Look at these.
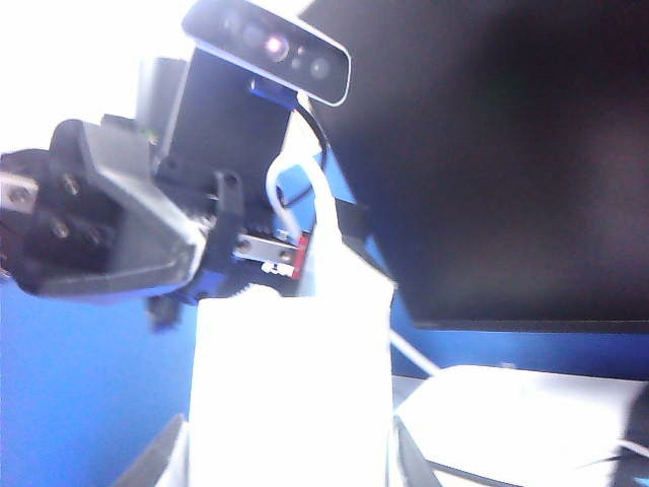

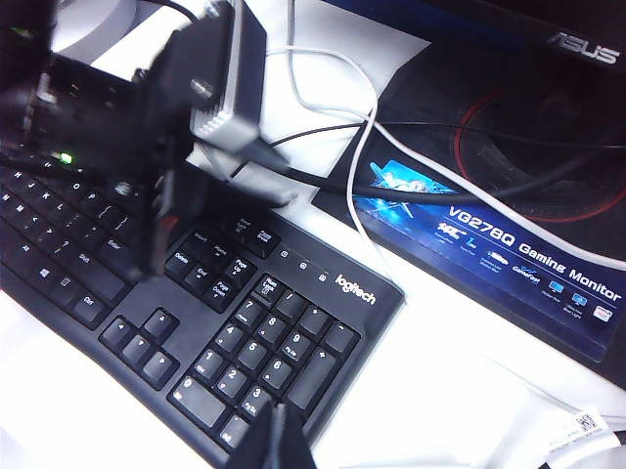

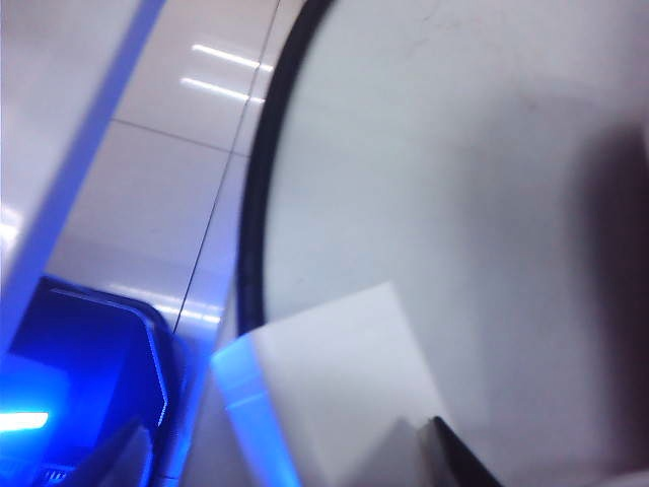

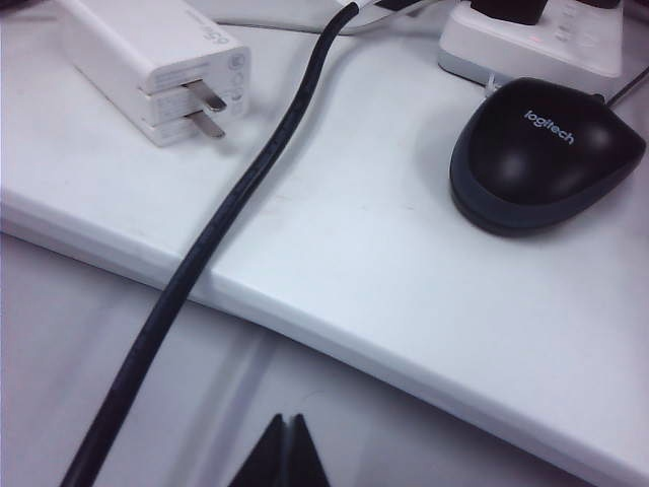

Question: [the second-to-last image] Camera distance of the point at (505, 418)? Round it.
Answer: 13 cm.

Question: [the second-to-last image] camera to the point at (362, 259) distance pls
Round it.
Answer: 14 cm.

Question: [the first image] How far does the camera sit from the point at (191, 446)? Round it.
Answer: 9 cm.

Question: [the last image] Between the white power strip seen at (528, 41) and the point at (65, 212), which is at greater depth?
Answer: The white power strip seen at (528, 41).

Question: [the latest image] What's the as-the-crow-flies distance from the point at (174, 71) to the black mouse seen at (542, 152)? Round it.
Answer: 13 cm.

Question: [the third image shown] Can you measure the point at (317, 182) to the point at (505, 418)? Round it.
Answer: 9 cm.

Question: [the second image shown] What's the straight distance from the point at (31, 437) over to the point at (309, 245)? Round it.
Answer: 21 cm.

